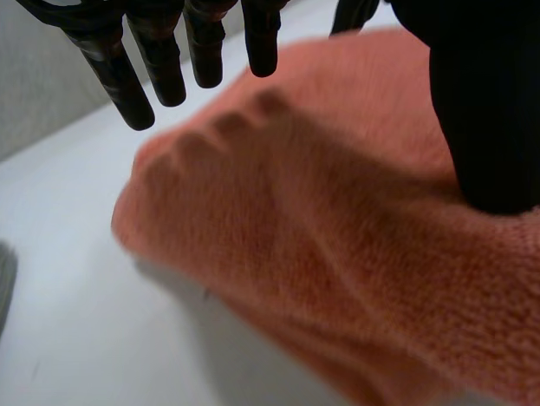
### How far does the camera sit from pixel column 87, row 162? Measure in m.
Measured from the camera, pixel column 87, row 162 is 0.374m away.

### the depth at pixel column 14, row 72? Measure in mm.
The camera is separated from pixel column 14, row 72 by 522mm.

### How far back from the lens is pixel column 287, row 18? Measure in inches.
From where the picture was taken, pixel column 287, row 18 is about 25.6in away.

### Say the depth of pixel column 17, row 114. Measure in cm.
In this image, the depth of pixel column 17, row 114 is roughly 54.0cm.

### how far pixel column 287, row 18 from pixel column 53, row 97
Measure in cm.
The distance from pixel column 287, row 18 to pixel column 53, row 97 is 43.8cm.

